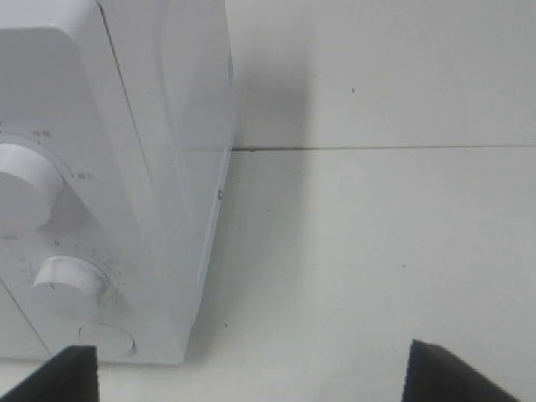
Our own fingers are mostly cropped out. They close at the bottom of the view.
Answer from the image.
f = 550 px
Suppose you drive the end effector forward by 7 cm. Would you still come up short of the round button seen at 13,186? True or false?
true
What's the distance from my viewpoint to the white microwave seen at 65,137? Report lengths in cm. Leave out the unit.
23.8
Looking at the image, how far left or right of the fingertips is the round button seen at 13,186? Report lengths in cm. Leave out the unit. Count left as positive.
9.9
